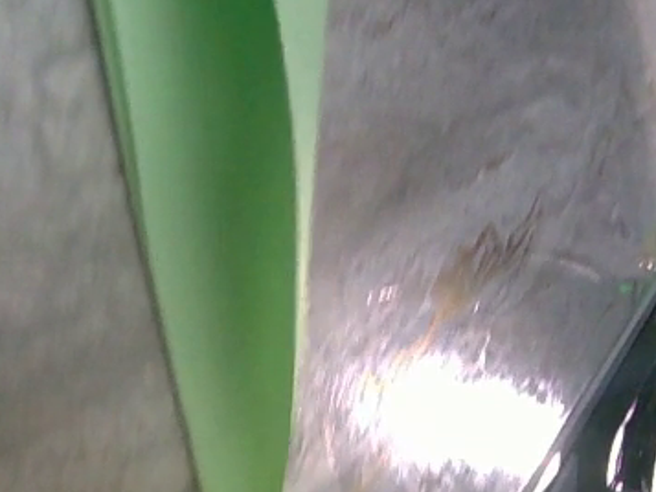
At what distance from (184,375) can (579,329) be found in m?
0.17

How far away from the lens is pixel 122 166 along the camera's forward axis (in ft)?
0.23

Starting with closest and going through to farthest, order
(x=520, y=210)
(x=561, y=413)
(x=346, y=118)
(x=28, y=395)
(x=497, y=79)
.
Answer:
(x=28, y=395) < (x=346, y=118) < (x=497, y=79) < (x=520, y=210) < (x=561, y=413)

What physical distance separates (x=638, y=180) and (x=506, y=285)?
4.06 inches

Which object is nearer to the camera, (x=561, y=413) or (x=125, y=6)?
(x=125, y=6)

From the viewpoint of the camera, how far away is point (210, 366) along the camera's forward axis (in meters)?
0.08

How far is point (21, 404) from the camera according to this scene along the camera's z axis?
0.213 ft

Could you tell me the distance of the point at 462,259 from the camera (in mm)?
143

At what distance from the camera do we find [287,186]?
90 millimetres

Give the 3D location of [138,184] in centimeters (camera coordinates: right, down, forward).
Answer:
(-1.9, -0.6, 7.3)

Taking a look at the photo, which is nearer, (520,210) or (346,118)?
(346,118)

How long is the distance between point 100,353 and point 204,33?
3.5cm

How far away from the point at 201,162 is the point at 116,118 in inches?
0.44

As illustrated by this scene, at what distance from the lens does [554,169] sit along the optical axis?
0.18 m

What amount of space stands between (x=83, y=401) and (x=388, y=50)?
68 mm

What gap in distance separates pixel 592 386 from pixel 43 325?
22.0 cm

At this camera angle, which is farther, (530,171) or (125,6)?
(530,171)

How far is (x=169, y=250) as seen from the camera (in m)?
0.08

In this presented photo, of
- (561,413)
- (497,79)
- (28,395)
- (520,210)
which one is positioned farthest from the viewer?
(561,413)

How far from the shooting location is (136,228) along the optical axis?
74 mm

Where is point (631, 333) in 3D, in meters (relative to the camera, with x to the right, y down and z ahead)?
(0.112, 0.033, 0.280)

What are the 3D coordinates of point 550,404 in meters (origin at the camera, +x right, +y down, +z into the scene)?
(0.063, 0.046, 0.212)

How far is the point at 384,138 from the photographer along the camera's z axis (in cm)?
11.3
